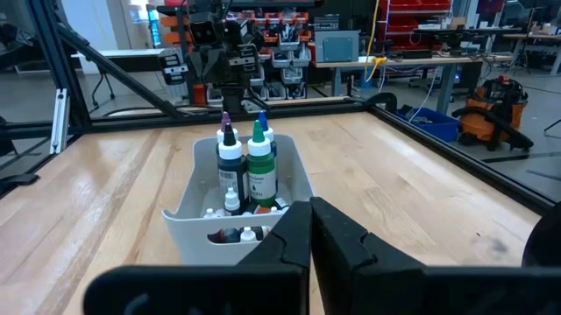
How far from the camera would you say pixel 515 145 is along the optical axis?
8.197ft

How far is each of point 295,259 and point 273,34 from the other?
2306mm

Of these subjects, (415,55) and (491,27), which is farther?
(491,27)

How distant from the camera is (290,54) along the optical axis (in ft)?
7.207

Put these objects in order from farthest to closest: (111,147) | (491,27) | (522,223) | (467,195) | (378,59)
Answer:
1. (491,27)
2. (378,59)
3. (111,147)
4. (467,195)
5. (522,223)

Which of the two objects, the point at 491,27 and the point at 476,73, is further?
the point at 491,27

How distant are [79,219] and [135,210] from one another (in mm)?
69

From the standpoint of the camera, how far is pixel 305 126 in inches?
26.91

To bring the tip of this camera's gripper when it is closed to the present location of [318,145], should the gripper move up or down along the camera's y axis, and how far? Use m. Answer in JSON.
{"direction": "up", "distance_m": 0.045}

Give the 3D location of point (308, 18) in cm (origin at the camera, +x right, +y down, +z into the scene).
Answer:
(19.7, -106.2, 215.2)

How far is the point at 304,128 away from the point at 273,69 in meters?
1.738

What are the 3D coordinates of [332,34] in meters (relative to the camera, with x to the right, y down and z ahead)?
(0.393, -0.966, 2.208)

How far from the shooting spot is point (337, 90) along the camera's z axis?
261.9cm

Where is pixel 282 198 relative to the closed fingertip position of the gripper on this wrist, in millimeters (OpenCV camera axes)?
(-10, 36, 284)

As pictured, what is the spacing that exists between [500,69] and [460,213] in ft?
14.036

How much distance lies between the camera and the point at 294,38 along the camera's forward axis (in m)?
2.173

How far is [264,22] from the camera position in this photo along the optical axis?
207.6cm

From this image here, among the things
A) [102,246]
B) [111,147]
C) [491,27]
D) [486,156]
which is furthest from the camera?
[491,27]

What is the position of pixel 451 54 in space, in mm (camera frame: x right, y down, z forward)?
(1623, -997, 2704)

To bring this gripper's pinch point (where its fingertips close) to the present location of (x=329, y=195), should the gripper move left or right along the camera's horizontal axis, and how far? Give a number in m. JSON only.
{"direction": "right", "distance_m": 0.058}

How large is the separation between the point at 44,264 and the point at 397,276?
0.388m

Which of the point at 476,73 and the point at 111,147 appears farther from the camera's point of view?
the point at 476,73

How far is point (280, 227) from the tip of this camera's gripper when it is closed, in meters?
0.033

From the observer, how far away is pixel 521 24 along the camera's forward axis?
169.28 inches

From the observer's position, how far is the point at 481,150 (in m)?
2.506

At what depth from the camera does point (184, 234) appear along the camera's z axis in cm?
24.8

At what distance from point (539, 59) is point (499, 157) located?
3.310 metres
